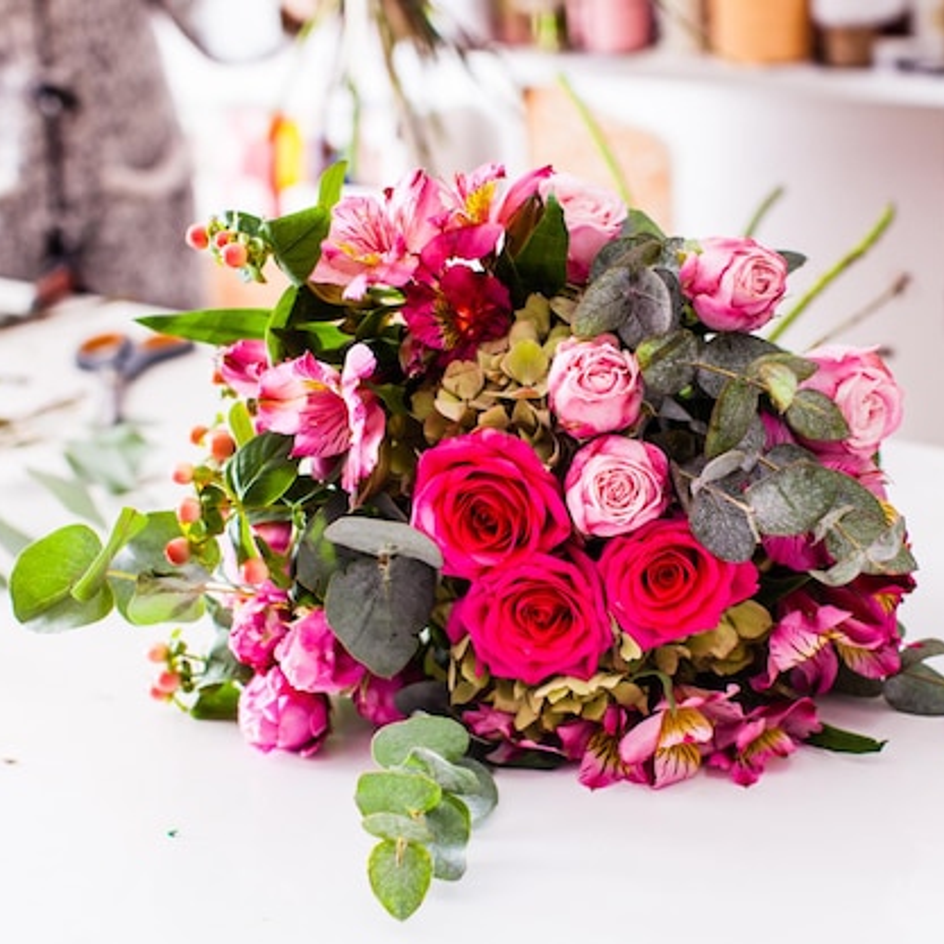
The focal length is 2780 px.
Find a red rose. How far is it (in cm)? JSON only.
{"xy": [671, 582], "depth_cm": 95.7}
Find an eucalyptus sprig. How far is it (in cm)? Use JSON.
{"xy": [419, 809], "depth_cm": 91.3}
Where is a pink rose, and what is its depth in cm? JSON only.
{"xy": [487, 503], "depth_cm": 96.0}
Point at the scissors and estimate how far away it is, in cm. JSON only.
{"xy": [125, 363], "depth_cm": 151.7}
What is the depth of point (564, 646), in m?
0.959
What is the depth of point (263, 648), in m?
1.014
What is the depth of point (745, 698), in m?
0.999
